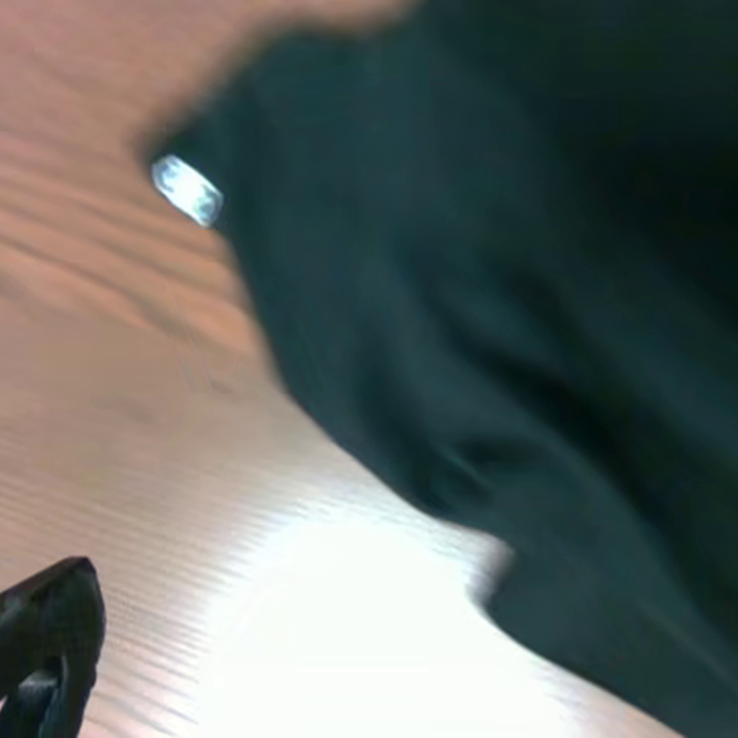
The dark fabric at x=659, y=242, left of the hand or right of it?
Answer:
right
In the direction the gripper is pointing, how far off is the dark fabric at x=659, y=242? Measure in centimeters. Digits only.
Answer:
16.6
